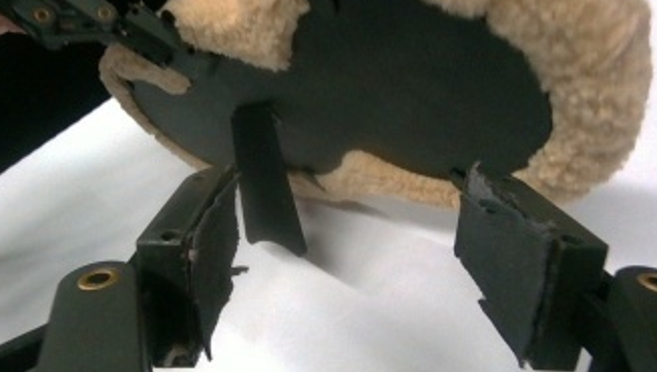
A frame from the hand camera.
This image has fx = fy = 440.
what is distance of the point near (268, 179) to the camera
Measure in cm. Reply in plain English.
21.6 cm.
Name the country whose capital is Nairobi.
Nairobi is the capital of Kenya.
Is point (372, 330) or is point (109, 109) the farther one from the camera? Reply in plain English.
Point (109, 109), it's more distant.
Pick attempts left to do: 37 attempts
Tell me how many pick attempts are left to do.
There are 37 attempts left to do.
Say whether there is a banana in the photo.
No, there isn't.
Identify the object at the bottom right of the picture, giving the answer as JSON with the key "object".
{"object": "black gripper jaw"}
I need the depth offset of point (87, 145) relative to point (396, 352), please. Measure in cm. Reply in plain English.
Just about 29.3 cm.
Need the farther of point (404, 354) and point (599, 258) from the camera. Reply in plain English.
Farther: point (404, 354)
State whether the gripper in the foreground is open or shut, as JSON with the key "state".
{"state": "open"}
